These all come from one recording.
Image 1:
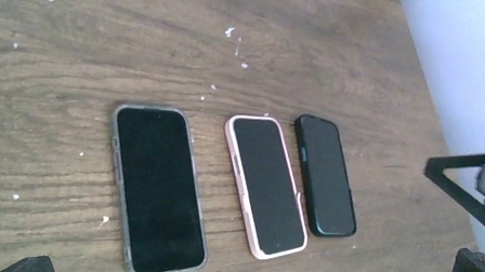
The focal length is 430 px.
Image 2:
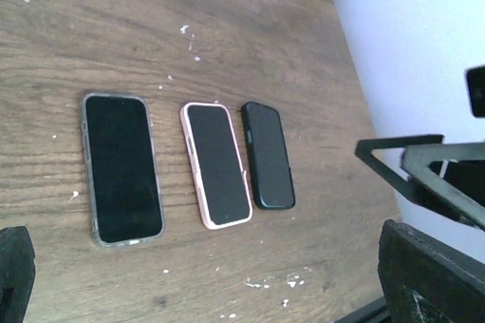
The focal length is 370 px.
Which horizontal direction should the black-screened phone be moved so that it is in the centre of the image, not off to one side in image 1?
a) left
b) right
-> b) right
